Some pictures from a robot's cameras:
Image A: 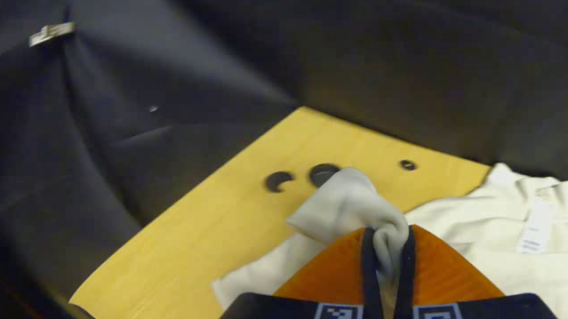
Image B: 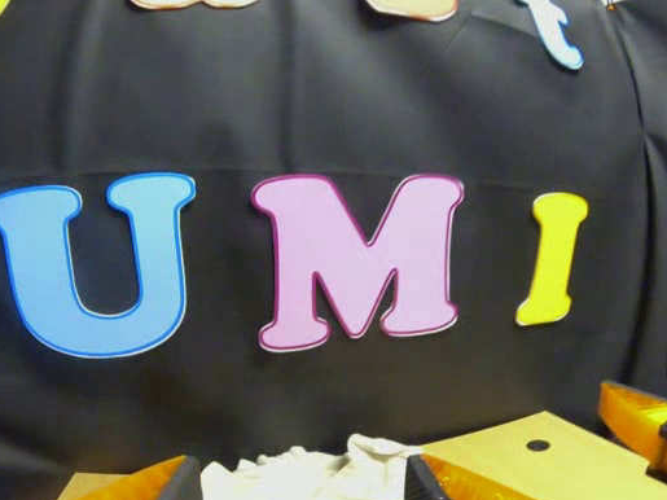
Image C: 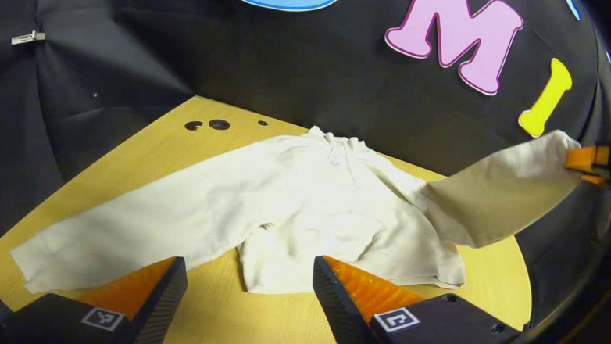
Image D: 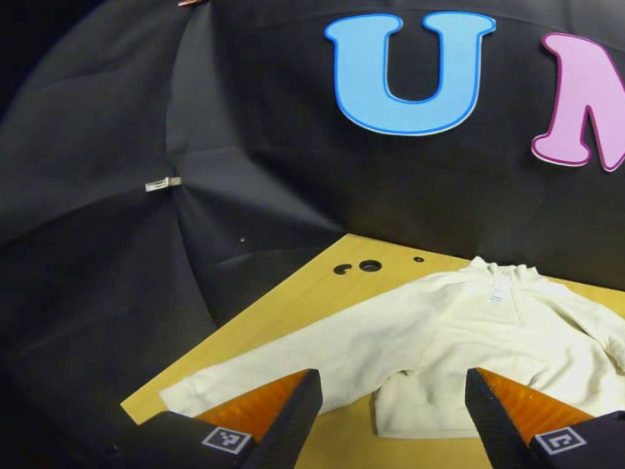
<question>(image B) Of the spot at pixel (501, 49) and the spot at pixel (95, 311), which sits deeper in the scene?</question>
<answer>The spot at pixel (501, 49)</answer>
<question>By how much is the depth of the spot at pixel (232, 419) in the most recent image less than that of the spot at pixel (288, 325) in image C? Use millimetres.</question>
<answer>165 mm</answer>
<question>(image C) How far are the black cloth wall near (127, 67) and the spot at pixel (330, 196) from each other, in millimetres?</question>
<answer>655 mm</answer>
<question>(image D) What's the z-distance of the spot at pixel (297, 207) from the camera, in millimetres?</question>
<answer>815 mm</answer>
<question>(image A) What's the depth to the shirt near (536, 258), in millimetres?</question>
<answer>227 mm</answer>
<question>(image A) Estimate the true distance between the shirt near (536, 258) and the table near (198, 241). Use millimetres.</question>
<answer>412 mm</answer>
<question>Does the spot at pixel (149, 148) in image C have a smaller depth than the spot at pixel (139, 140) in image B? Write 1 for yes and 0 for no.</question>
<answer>1</answer>
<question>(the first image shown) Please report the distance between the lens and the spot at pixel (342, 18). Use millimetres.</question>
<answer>275 mm</answer>
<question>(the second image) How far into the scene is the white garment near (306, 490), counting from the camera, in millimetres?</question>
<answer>625 mm</answer>
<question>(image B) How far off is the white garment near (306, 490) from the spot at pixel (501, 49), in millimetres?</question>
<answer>1003 mm</answer>
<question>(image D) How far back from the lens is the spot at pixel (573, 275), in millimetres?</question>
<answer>438 mm</answer>
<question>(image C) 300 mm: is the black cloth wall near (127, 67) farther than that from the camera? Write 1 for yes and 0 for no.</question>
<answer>1</answer>
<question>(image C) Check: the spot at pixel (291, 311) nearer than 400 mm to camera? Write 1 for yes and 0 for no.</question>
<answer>1</answer>
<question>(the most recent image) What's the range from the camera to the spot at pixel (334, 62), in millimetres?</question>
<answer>513 mm</answer>
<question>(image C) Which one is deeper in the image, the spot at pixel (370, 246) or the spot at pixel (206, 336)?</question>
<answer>The spot at pixel (370, 246)</answer>
